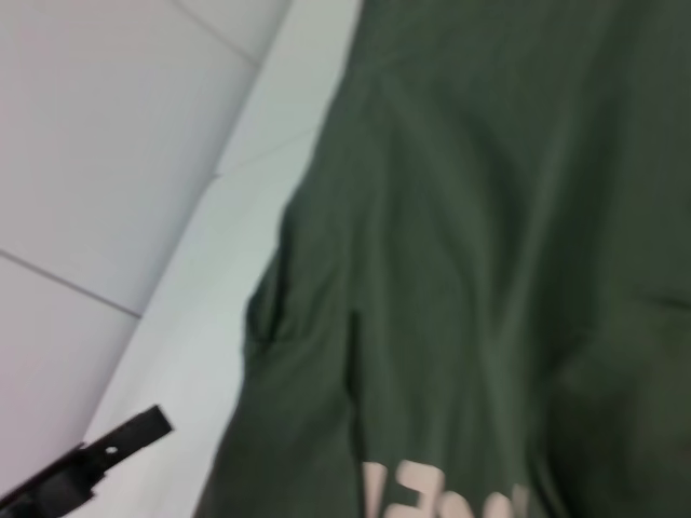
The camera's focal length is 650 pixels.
Operator: Let me check the distance from the shirt at [486, 216] to the spot at pixel [19, 137].
Robot: 627 millimetres
Operator: Let me check the distance from the spot at pixel [61, 237] to the spot at pixel [546, 32].
Robot: 607 millimetres
Operator: Let me check the distance from the spot at pixel [457, 409] to the spot at pixel [442, 467].
Robot: 28 millimetres
